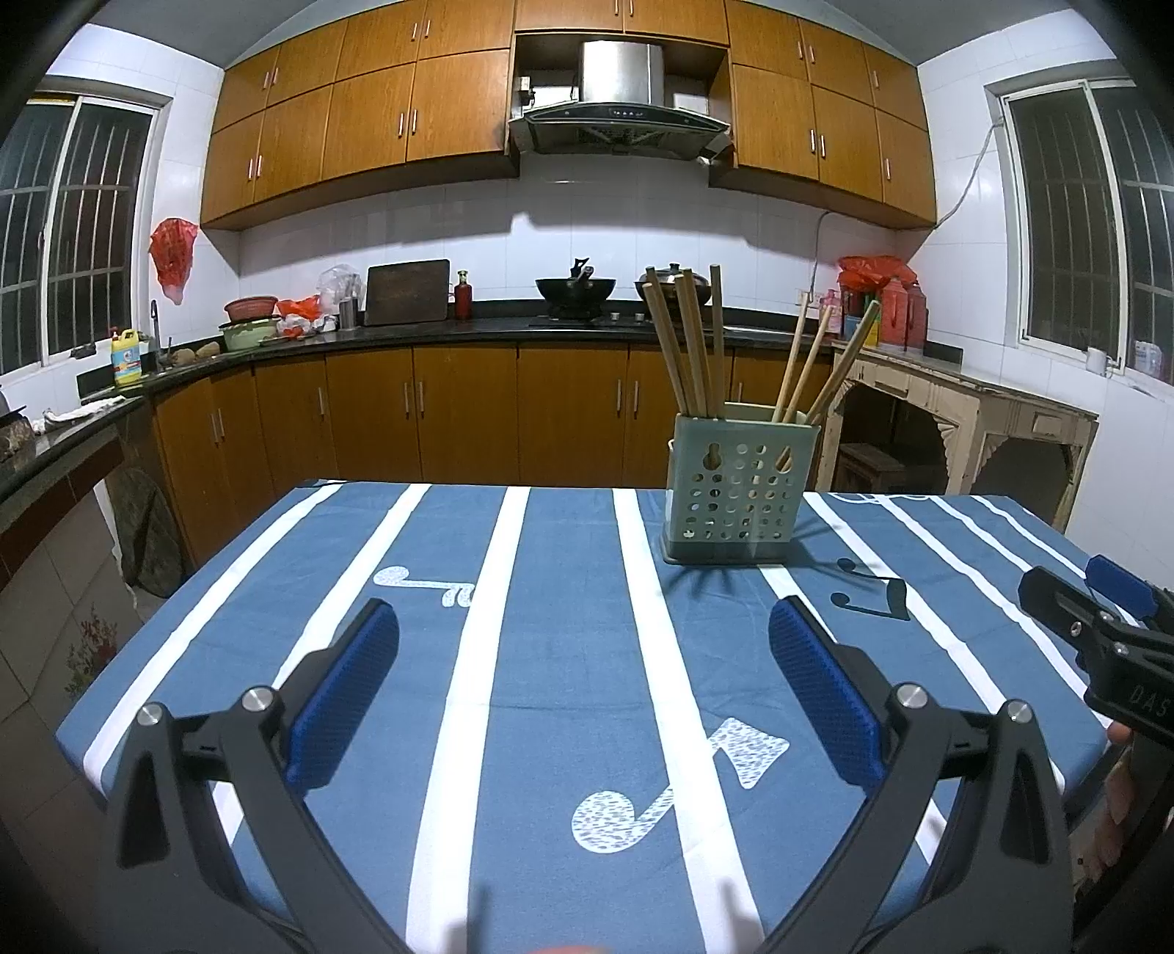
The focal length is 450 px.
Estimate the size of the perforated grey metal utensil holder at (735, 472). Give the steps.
Physical size ~ 16.0 cm
Opposite edges: (733, 564), (748, 404)
Apparent size = sqrt((748 - 733)**2 + (564 - 404)**2) = 161 px
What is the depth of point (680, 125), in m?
1.321
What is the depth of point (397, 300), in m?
1.900
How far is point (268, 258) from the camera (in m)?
1.815
